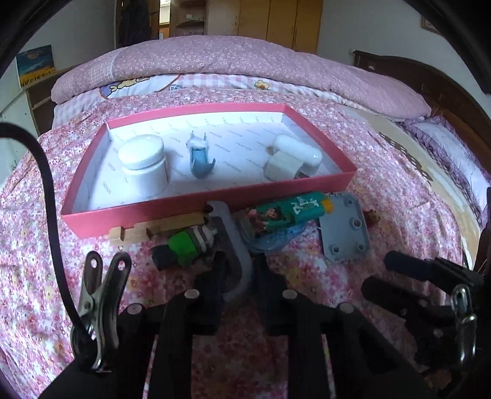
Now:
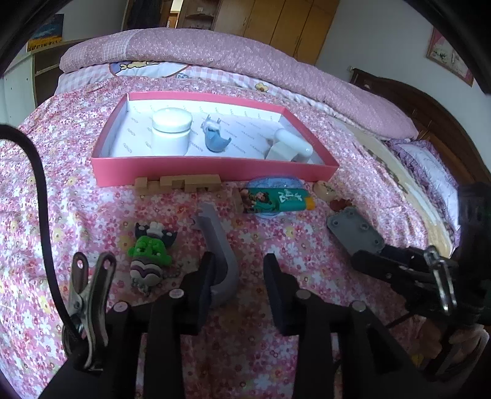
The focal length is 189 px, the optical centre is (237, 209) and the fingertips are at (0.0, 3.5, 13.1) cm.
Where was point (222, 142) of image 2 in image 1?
[204, 167]
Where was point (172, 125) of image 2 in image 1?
[140, 159]
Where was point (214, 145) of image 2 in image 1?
[196, 170]
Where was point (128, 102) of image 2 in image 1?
[109, 132]
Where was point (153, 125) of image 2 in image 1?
[121, 162]
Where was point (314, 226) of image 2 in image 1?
[328, 259]
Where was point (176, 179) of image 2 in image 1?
[151, 226]
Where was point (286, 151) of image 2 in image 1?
[288, 163]
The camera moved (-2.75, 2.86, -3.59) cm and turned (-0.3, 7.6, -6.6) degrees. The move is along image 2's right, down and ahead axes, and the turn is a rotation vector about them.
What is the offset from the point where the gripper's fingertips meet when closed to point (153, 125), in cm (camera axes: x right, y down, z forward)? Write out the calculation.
Same point in image 1: (121, 162)
Lens distortion: too large to triangulate
Depth ~ 15.3 cm
Right of the camera ~ -8.0 cm
Down from the camera ~ -8.1 cm
Offset = (right, down, depth) - fingertips = (-8.0, -8.1, 15.3) - (0.0, 3.5, 13.1) = (-8.0, -11.6, 2.2) cm
Between the fingers? no
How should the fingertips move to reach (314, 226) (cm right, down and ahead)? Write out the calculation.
Same point in image 1: (328, 259)
Lens distortion: too large to triangulate
Depth ~ 17.7 cm
Right of the camera ~ 7.7 cm
Down from the camera ~ 1.7 cm
Offset = (right, down, depth) - fingertips = (7.7, 1.7, 17.7) - (0.0, 3.5, 13.1) = (7.7, -1.8, 4.6) cm
Between the fingers? no
